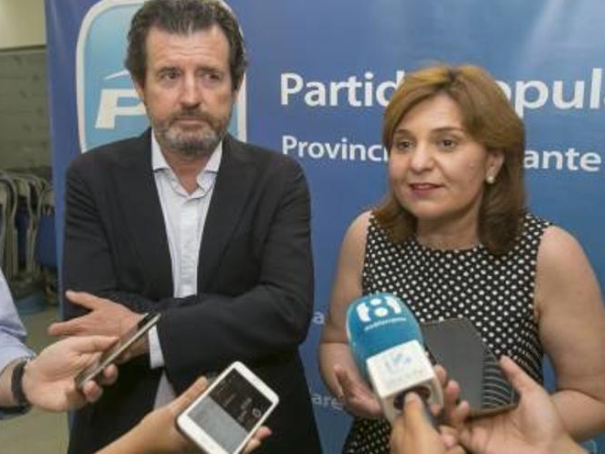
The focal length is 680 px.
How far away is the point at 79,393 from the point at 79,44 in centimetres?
203

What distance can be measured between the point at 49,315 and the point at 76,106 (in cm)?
311

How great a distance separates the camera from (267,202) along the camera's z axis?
148 cm

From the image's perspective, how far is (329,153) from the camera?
2.38 meters

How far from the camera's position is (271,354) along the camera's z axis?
4.67 feet

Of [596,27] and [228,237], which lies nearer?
[228,237]

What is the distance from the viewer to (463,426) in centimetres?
104

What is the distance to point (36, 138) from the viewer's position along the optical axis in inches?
291

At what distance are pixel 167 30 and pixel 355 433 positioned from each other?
0.98 meters

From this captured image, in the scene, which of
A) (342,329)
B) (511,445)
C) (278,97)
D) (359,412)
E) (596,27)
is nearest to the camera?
(511,445)

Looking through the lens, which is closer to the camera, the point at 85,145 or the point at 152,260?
the point at 152,260

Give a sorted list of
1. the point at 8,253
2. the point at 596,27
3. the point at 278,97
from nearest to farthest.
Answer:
the point at 596,27
the point at 278,97
the point at 8,253

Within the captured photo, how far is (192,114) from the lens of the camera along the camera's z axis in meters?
1.49

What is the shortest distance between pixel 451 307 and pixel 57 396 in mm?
777

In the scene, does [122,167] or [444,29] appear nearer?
[122,167]

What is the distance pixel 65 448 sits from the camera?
3330mm

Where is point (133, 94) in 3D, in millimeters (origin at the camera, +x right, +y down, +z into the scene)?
(-672, -525, 2704)

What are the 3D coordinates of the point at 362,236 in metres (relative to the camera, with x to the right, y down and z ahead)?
(0.14, 0.02, 1.58)

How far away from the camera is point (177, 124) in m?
1.49

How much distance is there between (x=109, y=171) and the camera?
1.49m

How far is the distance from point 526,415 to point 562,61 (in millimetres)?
1261

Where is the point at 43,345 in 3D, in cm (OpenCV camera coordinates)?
(-181, 83, 475)

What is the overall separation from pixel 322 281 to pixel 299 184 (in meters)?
1.03
